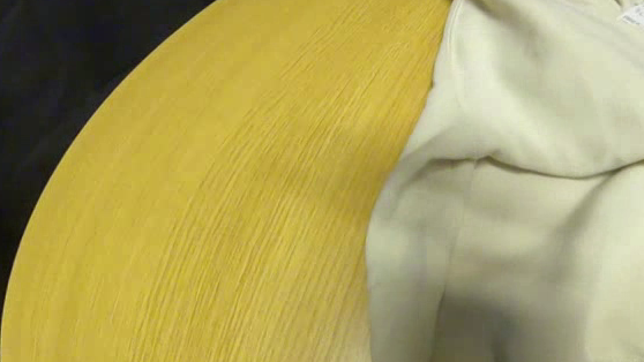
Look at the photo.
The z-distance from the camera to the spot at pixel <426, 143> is 0.185m.
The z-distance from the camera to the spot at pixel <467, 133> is 0.179m.
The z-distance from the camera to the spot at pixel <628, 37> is 0.228m.
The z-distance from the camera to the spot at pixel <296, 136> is 0.238m.
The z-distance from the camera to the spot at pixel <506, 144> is 0.175m.
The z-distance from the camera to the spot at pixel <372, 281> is 0.164m.
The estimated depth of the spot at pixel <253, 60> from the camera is 0.319m.
